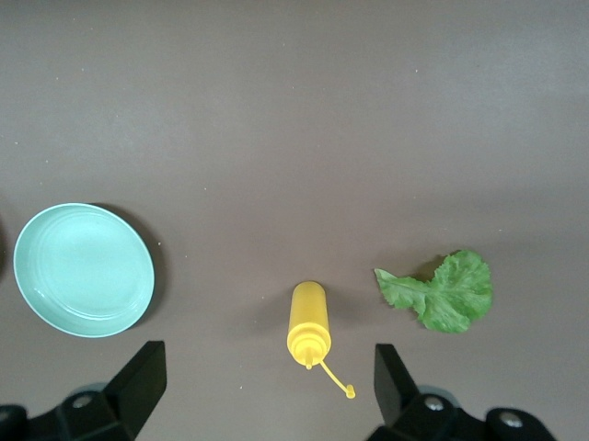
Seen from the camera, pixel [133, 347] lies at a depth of 21.5 inches.
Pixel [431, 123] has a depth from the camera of 18.3 inches.
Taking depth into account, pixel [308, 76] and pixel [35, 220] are 16.5 inches apart.
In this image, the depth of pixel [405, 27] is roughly 17.4 inches.
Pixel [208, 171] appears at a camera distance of 19.1 inches.
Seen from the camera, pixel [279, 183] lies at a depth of 19.1 inches.
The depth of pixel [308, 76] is 18.0 inches.
